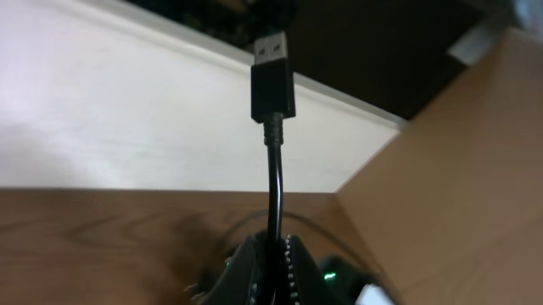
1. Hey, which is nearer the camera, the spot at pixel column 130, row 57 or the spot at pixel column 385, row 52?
The spot at pixel column 130, row 57
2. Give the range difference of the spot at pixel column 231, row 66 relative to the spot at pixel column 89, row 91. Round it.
7 centimetres
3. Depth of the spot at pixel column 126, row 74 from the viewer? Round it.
43 centimetres
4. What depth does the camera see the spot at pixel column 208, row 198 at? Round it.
74 centimetres
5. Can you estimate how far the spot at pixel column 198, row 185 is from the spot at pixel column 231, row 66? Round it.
35 centimetres
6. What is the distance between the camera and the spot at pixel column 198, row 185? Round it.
72 centimetres
